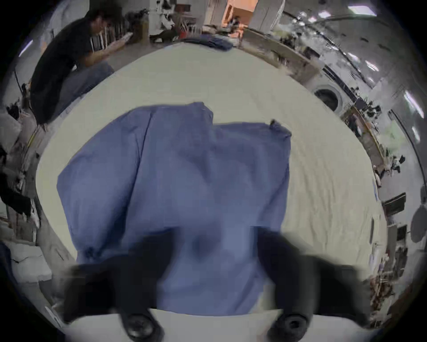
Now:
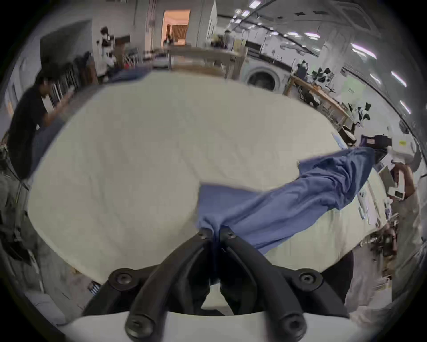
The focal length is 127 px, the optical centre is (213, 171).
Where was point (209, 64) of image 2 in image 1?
[274, 58]
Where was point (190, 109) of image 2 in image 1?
[296, 116]
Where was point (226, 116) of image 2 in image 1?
[323, 140]
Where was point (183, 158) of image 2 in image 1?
[304, 181]
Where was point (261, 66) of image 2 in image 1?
[332, 85]
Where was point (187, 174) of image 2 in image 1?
[307, 202]
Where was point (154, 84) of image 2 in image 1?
[245, 63]
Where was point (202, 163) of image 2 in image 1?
[315, 191]
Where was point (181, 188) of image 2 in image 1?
[302, 217]
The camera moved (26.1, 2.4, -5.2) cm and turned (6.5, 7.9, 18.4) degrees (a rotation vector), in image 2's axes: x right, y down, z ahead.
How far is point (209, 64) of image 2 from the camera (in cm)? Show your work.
In image 1: (274, 58)
Lens distortion: too large to triangulate
Depth by eye ≈ 153.5 cm
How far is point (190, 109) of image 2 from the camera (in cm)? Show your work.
In image 1: (296, 116)
Lens distortion: too large to triangulate
Depth by eye ≈ 46.0 cm
